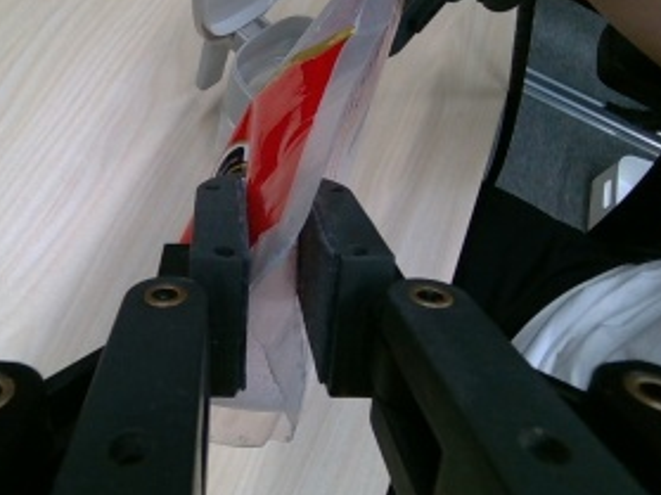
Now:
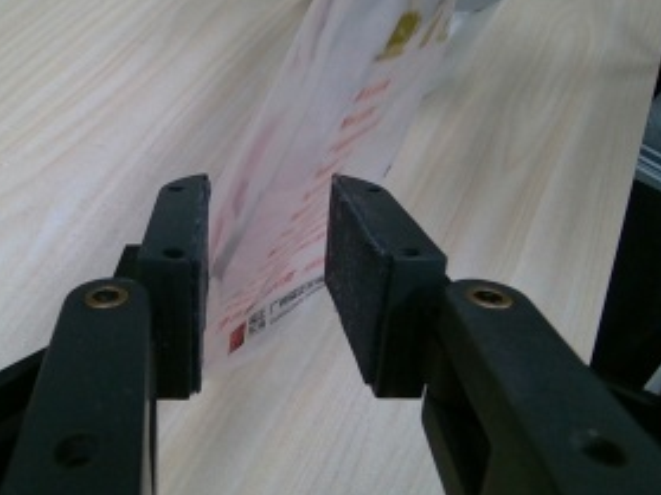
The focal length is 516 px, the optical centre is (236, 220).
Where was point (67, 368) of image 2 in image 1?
on the gripper
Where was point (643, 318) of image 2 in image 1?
[493, 316]
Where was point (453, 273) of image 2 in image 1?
hidden
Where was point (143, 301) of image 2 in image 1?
on the gripper
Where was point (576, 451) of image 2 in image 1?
on the gripper
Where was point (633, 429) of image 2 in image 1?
on the gripper
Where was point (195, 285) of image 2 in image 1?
on the gripper
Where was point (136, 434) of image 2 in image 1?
on the gripper
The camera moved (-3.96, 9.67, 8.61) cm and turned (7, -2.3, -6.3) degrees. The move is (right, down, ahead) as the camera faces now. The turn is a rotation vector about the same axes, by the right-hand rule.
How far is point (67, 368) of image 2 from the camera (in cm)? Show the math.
Match in image 1: it moves with the camera, so can't triangulate
Estimated depth ≈ 6.1 cm
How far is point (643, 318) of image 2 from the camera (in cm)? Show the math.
Match in image 1: (493, 316)
Lens distortion: small
With the camera's turn undone = (493, 316) rotated by (-7, 2.3, 6.3) degrees = (513, 417)
Parallax in x = 513 − 643 = -130 px
Pixels from centre = 513 − 236 = 277 px
Depth = (focal length × move right − pixels from centre × move ahead) ÷ parallax = (516 × (-3.96) − 277 × 8.61) ÷ (-130) = (-2043.36 − 2384.97) ÷ (-130) = -4428.33 ÷ (-130) = 34.1 cm
